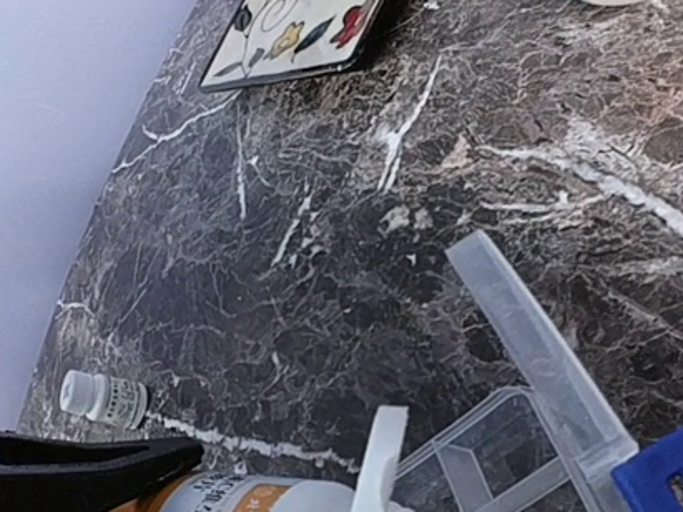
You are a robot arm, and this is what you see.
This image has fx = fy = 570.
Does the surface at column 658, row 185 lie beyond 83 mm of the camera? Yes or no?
Yes.
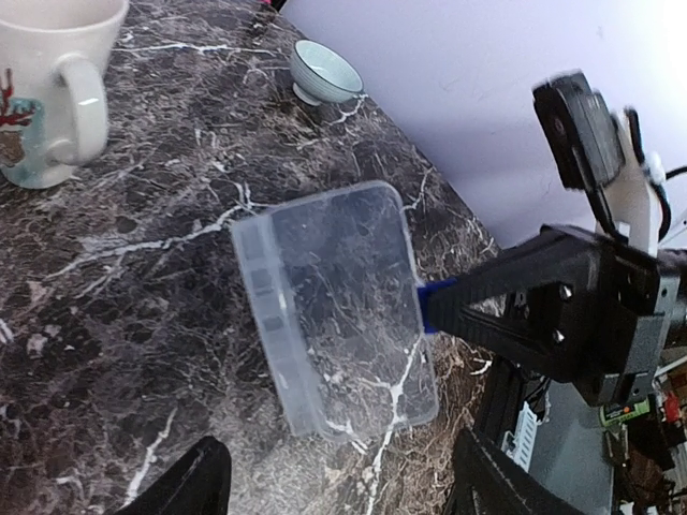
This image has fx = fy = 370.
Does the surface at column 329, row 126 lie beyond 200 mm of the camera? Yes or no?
Yes.
